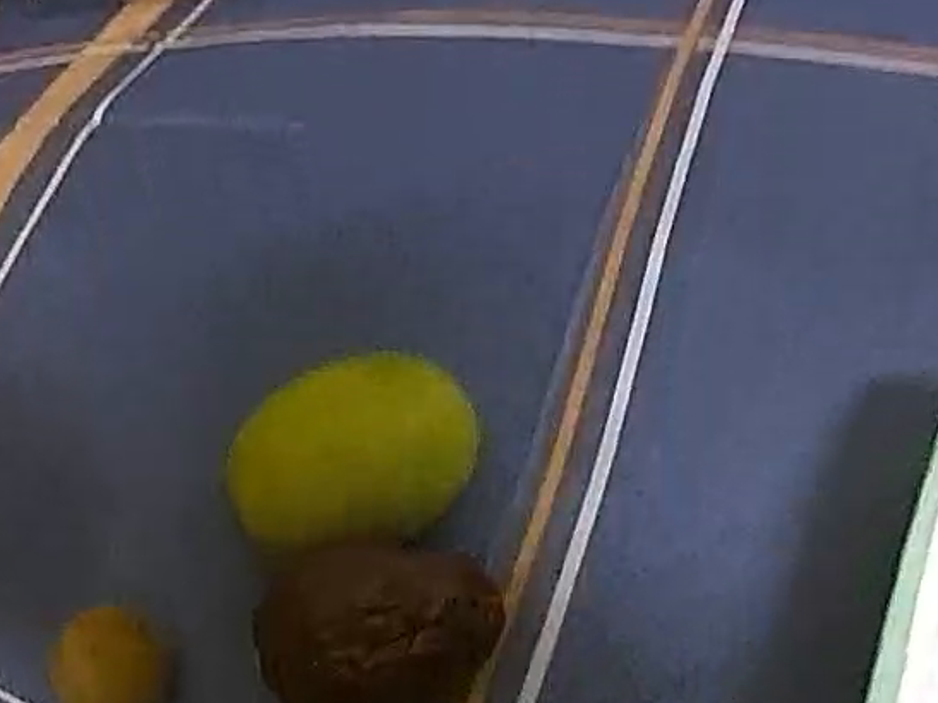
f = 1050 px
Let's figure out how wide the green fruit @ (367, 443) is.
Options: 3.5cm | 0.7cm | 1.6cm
3.5cm
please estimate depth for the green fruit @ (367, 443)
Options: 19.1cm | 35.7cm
19.1cm
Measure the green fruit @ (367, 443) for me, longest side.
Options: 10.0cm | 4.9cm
4.9cm
